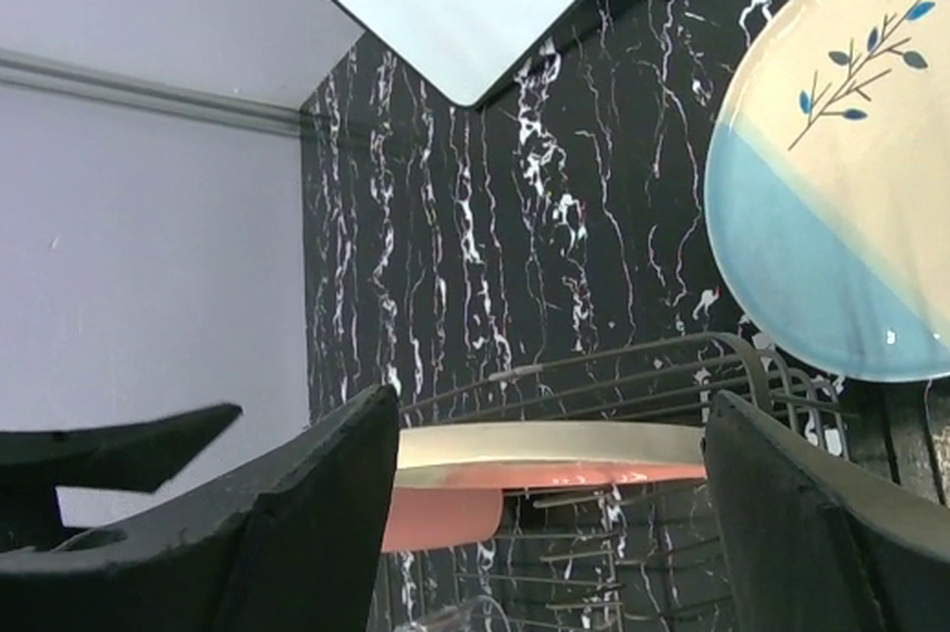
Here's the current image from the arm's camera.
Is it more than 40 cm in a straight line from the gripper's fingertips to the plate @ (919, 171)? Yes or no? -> No.
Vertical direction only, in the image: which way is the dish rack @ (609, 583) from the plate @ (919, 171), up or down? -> Down.
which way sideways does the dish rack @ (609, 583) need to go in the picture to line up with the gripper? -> Left.
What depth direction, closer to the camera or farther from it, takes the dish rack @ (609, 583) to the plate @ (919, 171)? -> Closer.
